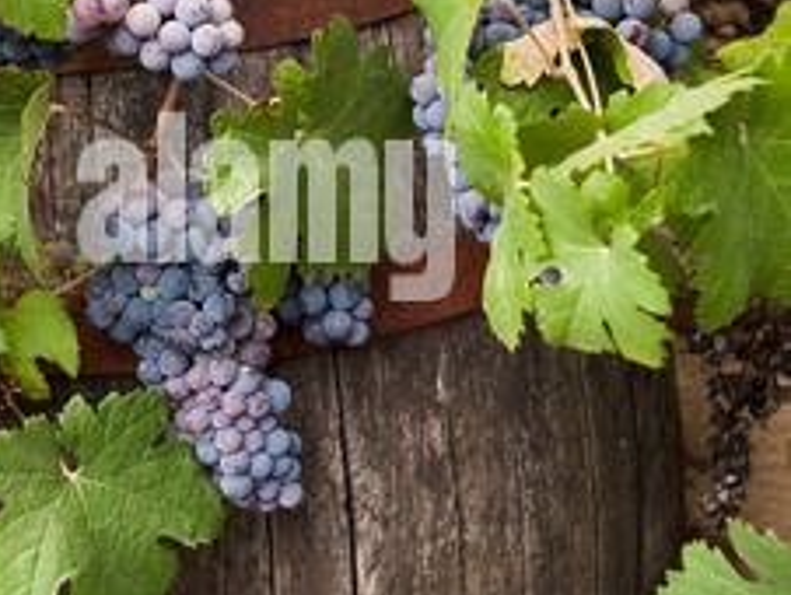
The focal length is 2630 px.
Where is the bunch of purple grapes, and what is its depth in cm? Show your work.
Position in the image: (197, 337)
Opposite edges: (127, 194), (278, 505)
Apparent span = √((278 − 127)² + (505 − 194)²) = 346 px
Physical span ≈ 15.8 cm
Depth = focal length × physical span / apparent span = 2630 × 15.8 / 346 = 120.1 cm
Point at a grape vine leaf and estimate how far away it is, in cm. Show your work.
Position in the image: (313, 162)
Opposite edges: (257, 299), (355, 33)
Apparent span = √((355 − 257)² + (299 − 33)²) = 283 px
Physical span ≈ 12.6 cm
Depth = focal length × physical span / apparent span = 2630 × 12.6 / 283 = 117.1 cm
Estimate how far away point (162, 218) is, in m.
1.184
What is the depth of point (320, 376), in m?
1.249
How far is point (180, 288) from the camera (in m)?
1.191
